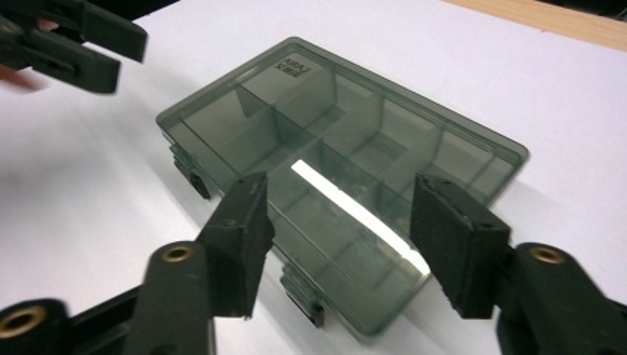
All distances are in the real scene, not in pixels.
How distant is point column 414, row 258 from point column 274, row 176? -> 89 millimetres or so.
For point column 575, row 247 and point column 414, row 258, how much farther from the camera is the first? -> By about 37 millimetres.
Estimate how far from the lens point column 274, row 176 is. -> It's 188 millimetres away.
